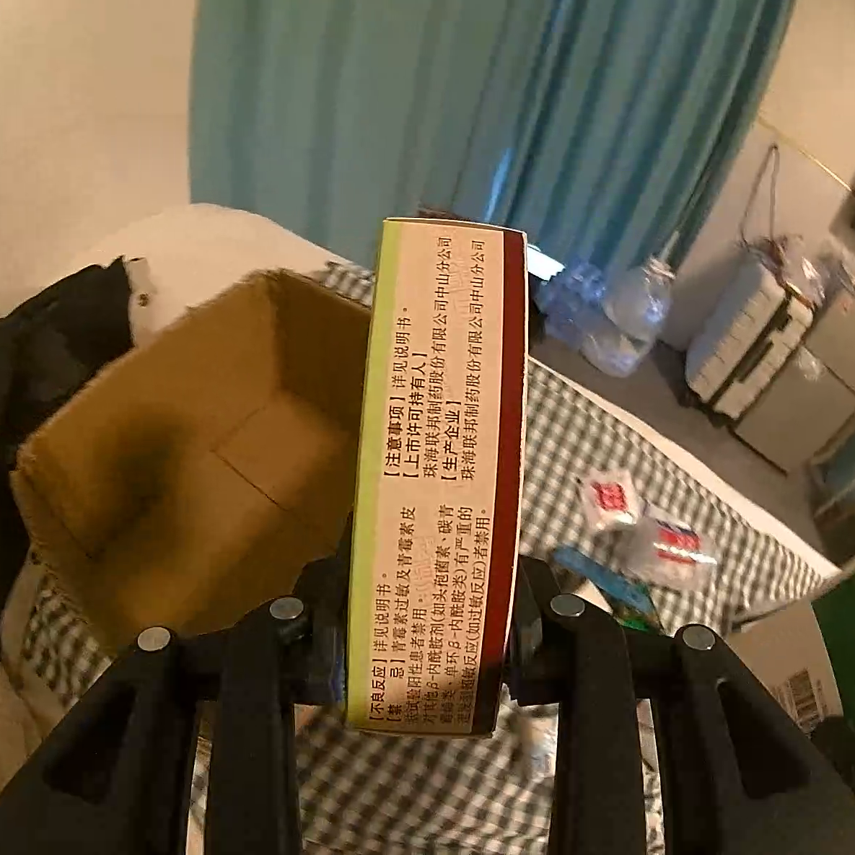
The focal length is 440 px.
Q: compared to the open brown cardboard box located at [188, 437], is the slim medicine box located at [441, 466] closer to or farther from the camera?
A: Closer.
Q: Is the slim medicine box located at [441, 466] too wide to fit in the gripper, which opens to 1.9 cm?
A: Yes.
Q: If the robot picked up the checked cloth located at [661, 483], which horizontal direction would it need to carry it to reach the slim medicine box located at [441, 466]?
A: Left.
